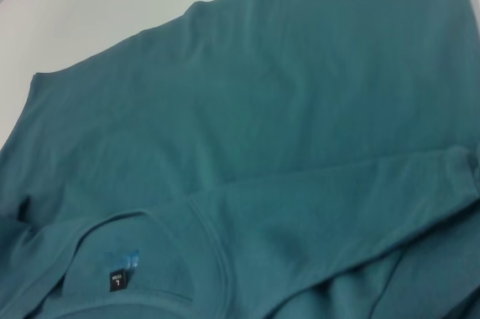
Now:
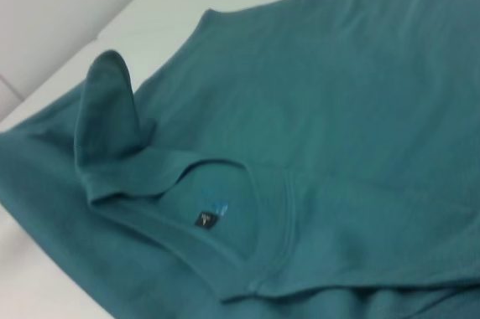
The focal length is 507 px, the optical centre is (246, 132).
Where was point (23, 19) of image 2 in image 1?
out of view
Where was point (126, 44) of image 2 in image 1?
out of view
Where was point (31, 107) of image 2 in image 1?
out of view
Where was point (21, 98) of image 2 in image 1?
out of view
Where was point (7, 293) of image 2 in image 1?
out of view
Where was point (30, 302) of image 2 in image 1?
out of view
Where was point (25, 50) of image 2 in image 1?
out of view
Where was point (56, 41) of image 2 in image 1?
out of view
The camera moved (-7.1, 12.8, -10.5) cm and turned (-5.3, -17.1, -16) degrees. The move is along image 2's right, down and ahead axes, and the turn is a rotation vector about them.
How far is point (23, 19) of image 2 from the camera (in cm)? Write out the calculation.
In image 1: out of view, so can't triangulate
Estimated depth ≈ 95.4 cm
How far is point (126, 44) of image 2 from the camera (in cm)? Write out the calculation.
In image 1: out of view, so can't triangulate
Estimated depth ≈ 86.5 cm
